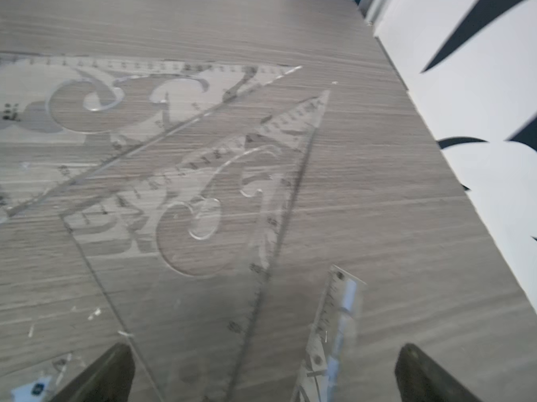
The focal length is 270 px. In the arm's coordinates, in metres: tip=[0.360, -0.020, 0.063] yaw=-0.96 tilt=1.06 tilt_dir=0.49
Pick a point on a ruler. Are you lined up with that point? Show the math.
Ruler: at (72, 111)
Where the gripper would land if lowered vertically: (254, 367)
Error right in the image ≈ -0.135 m
Error up in the image ≈ 0.141 m
Image right, in the arm's axes = (cos(yaw), sin(yaw)) = (cos(-0.96), sin(-0.96)) = (0.574, -0.819)
Image up, in the arm's axes = (-sin(yaw), cos(yaw)) = (0.819, 0.574)
Move = error right × image right + error up × image up = -0.135 × (0.574, -0.819) + 0.141 × (0.819, 0.574) = (0.038, 0.191) m
Goal = tip + move = (0.360, -0.020) + (0.038, 0.191) = (0.398, 0.171) m
Distance to move = √(0.038² + 0.191²) = 0.195 m
Lined up (within 0.02 m)? 0.195 ≥ 0.02, so no
